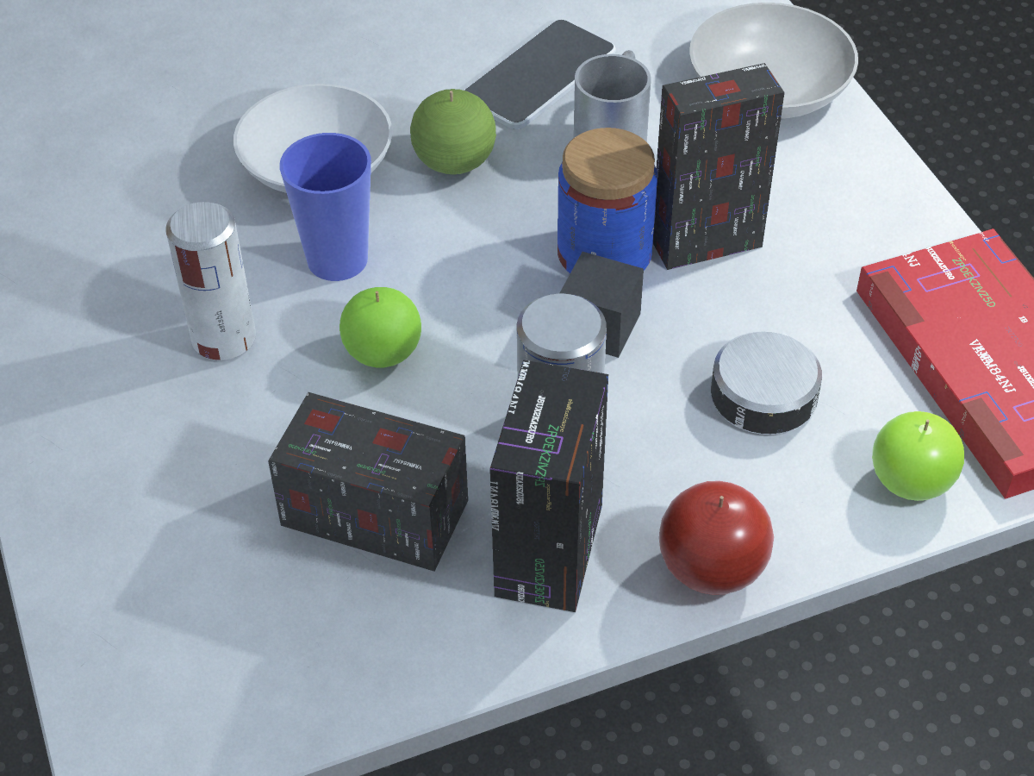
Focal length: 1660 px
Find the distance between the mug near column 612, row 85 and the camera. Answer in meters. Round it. about 1.5 m
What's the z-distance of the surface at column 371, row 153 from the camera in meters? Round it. about 1.5 m
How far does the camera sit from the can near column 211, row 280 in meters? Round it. about 1.3 m
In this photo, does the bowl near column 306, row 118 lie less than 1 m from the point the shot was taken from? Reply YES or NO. NO
